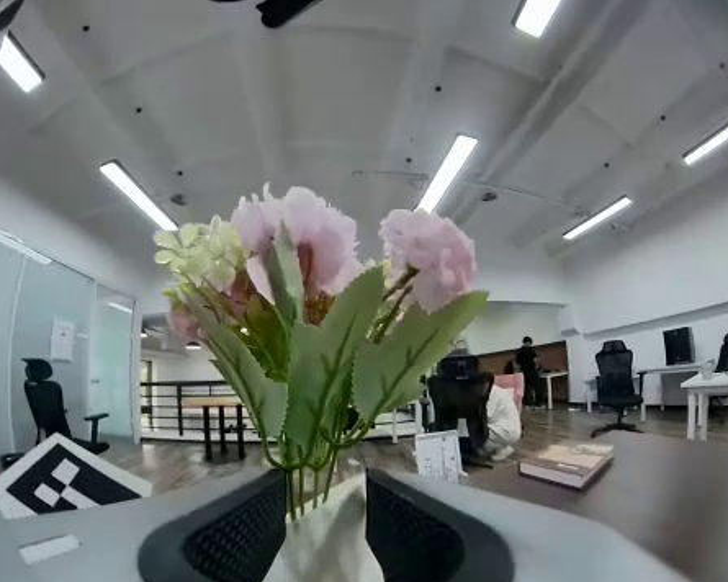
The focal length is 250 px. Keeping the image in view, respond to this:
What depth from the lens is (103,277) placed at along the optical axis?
2.386 metres

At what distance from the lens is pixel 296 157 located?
117.64 inches

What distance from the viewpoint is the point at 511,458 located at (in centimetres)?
202.2

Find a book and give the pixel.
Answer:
(593, 463)

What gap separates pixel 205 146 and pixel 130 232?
6.565 feet

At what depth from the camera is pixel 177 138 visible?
89.25 inches

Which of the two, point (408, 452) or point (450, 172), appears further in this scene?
point (408, 452)

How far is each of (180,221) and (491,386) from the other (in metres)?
4.735

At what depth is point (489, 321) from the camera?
562.1cm

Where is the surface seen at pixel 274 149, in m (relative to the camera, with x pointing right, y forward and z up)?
(-1.027, 2.804, 1.768)

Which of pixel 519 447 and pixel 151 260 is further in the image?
pixel 151 260

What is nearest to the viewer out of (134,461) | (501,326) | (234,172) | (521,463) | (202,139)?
(521,463)

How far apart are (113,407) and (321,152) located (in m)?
4.479

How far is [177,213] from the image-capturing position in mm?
3285

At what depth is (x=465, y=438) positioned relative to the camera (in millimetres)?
1683

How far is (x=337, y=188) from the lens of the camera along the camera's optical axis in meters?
3.565

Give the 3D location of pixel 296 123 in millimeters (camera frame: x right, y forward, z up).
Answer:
(-674, 2539, 1894)

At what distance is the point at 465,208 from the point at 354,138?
1.977m
